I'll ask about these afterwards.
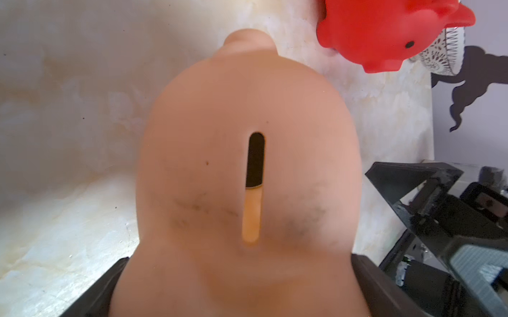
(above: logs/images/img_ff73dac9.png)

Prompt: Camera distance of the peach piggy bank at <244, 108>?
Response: Approx. 7.2 centimetres.

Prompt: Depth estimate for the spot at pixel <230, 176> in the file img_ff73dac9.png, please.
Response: Approx. 7.2 centimetres.

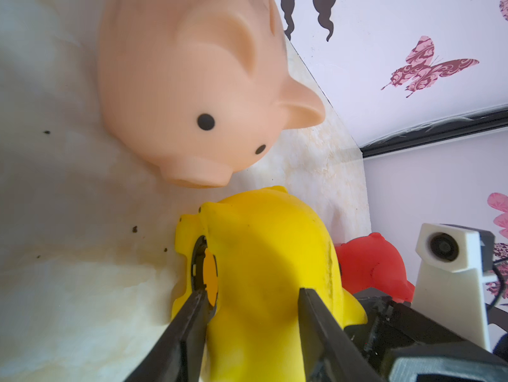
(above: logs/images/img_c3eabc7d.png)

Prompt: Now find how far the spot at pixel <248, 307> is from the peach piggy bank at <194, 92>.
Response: Approx. 8.8 centimetres.

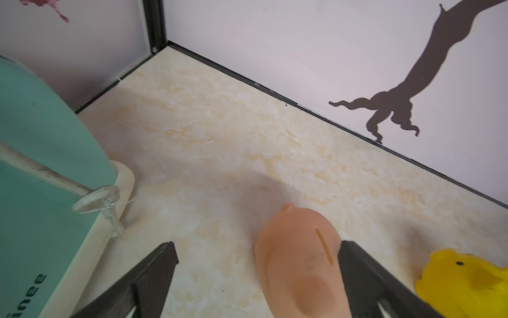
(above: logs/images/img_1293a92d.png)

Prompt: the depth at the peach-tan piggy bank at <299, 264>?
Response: Approx. 16.4 centimetres.

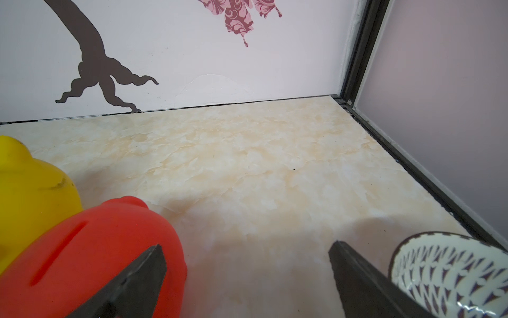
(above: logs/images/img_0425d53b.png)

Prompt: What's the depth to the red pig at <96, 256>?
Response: Approx. 9.5 centimetres.

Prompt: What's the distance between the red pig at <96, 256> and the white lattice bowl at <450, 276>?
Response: Approx. 22.5 centimetres.

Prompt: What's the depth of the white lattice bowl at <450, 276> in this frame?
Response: Approx. 12.3 centimetres.

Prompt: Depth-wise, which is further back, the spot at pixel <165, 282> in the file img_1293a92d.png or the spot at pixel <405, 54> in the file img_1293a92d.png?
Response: The spot at pixel <405, 54> in the file img_1293a92d.png.

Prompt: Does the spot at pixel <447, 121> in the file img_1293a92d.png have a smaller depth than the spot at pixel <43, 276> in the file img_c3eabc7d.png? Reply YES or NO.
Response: NO.

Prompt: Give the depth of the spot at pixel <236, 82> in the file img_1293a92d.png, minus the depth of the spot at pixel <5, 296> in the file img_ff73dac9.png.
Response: 31.9 centimetres.

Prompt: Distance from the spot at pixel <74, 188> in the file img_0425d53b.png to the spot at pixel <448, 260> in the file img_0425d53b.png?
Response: Approx. 34.3 centimetres.

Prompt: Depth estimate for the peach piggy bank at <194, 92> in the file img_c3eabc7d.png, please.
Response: Approx. 8.2 centimetres.

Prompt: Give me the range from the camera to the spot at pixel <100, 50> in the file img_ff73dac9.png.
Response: Approx. 12.6 centimetres.

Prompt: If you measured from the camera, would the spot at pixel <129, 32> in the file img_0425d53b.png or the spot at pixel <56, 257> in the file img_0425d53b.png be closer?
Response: The spot at pixel <56, 257> in the file img_0425d53b.png.

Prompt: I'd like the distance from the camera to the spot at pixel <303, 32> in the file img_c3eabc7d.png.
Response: Approx. 42.0 centimetres.

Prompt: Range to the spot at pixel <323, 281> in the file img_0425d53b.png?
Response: Approx. 17.0 centimetres.

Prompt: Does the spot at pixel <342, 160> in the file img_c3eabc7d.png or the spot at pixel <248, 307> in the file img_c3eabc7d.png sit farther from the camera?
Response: The spot at pixel <342, 160> in the file img_c3eabc7d.png.

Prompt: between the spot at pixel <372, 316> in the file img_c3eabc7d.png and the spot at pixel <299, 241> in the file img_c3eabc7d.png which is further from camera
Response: The spot at pixel <372, 316> in the file img_c3eabc7d.png.

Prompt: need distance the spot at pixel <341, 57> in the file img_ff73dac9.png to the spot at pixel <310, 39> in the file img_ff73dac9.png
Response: Approx. 6.1 centimetres.

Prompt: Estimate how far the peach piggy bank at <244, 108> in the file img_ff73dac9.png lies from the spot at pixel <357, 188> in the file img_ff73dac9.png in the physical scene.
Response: Approx. 4.6 centimetres.

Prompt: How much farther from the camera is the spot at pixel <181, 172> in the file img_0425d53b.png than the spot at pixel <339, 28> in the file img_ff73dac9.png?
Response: 5.9 centimetres.

